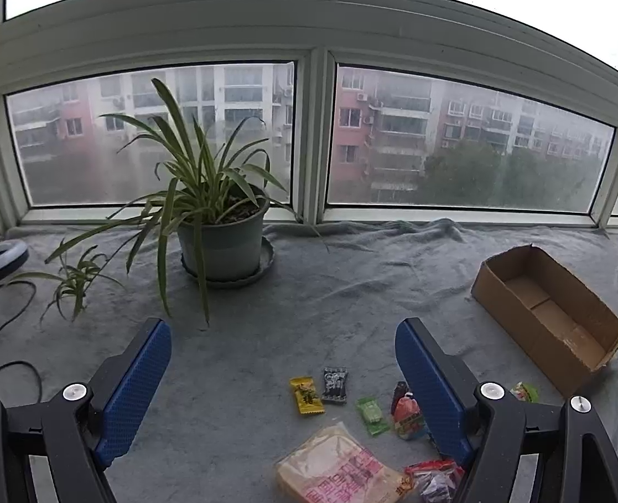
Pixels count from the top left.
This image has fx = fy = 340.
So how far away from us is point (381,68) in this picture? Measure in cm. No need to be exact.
roughly 53 centimeters
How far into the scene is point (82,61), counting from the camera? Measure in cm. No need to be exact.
roughly 41 centimeters
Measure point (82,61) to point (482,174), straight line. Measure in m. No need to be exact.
roughly 0.83 meters
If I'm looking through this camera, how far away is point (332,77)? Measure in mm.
roughly 507 millimeters
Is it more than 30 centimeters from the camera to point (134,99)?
yes
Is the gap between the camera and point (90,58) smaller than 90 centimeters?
yes
